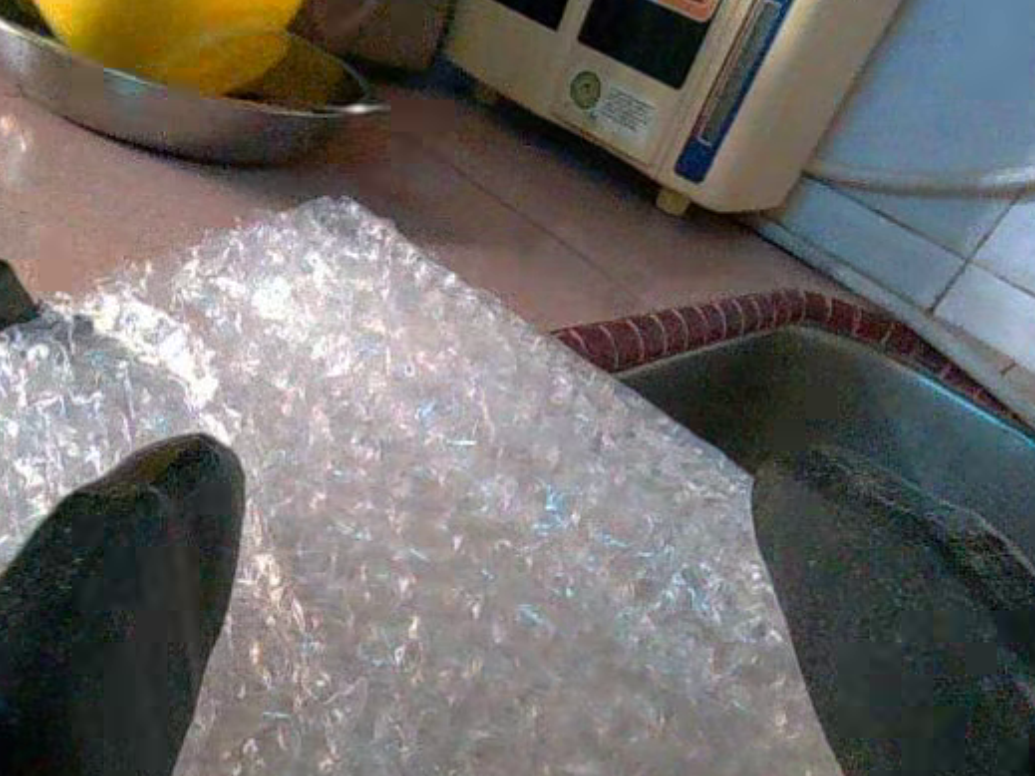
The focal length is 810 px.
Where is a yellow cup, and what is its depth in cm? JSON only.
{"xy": [200, 30], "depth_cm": 28.4}
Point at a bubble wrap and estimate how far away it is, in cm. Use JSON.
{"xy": [505, 699], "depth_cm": 11.2}
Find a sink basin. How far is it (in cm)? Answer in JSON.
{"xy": [926, 531], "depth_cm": 7.1}
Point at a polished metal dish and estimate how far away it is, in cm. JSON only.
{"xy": [292, 112], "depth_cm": 29.6}
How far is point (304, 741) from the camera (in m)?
0.10
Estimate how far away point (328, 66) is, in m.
0.37
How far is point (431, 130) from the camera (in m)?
0.45
